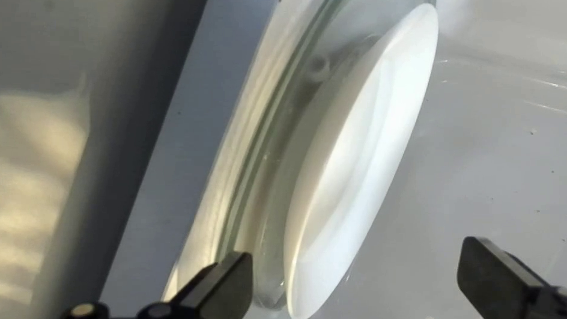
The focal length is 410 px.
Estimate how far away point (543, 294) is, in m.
0.113
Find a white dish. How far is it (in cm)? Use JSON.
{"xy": [349, 167], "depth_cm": 27.0}
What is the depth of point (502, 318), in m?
0.130
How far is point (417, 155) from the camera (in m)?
0.377
